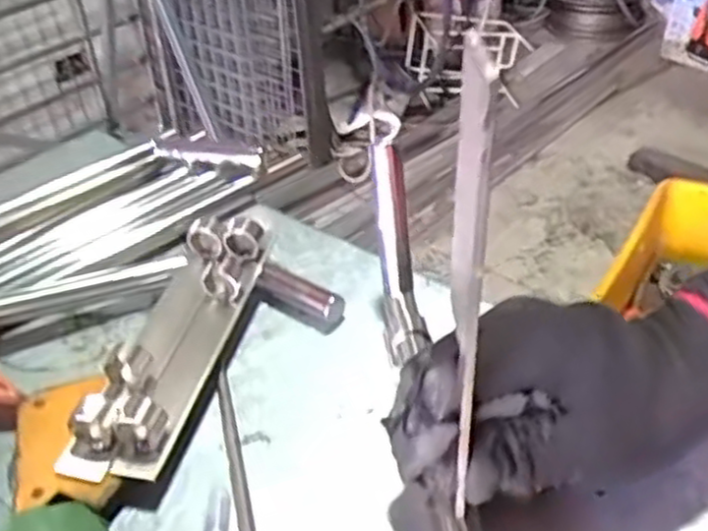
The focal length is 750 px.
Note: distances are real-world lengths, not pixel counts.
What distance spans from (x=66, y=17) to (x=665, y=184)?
1689 millimetres

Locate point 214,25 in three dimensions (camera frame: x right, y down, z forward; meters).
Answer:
(-0.395, -0.683, 2.121)

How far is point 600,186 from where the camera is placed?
219.3 cm

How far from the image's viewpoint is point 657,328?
33.0 cm

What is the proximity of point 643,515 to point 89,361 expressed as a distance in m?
0.316

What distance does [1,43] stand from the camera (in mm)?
2054

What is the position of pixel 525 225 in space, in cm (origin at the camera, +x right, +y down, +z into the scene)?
(47.5, -11.0, 207.0)

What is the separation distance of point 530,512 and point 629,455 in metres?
0.061

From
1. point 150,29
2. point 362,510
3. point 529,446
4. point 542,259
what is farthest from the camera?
point 150,29

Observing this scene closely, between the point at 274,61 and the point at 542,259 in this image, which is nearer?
the point at 542,259

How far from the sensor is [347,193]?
89.42 inches

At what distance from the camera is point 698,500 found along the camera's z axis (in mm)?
343

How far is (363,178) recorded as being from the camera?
2.303 meters

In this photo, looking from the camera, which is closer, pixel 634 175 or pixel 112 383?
pixel 112 383

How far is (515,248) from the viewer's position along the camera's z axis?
2.004m

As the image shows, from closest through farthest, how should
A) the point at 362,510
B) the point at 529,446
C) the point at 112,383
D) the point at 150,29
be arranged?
1. the point at 529,446
2. the point at 112,383
3. the point at 362,510
4. the point at 150,29

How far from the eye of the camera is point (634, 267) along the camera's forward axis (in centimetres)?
166.5

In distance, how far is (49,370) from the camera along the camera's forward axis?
44.9 cm

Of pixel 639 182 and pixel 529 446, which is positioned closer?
pixel 529 446

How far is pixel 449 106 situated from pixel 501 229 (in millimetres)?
800

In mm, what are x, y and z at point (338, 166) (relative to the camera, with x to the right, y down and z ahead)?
(-48, -310, 2342)

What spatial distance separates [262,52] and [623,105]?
134.2cm

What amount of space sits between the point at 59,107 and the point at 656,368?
2256 mm
